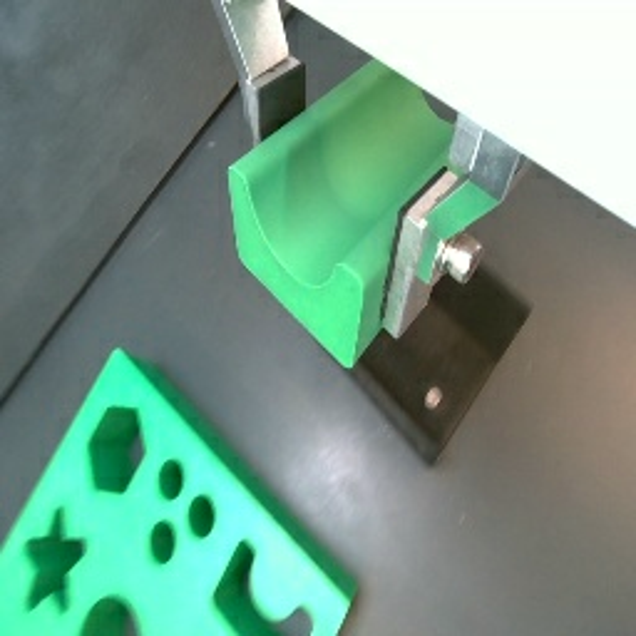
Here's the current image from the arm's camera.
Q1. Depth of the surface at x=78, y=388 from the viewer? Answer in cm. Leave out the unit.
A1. 37.4

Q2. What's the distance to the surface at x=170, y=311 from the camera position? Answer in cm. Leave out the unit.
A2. 36.9

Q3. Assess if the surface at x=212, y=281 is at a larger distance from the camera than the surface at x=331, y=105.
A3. yes

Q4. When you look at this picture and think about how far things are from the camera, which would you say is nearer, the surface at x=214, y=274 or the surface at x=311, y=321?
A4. surface at x=311, y=321

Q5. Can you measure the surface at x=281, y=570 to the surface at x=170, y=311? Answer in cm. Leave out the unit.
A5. 21.0

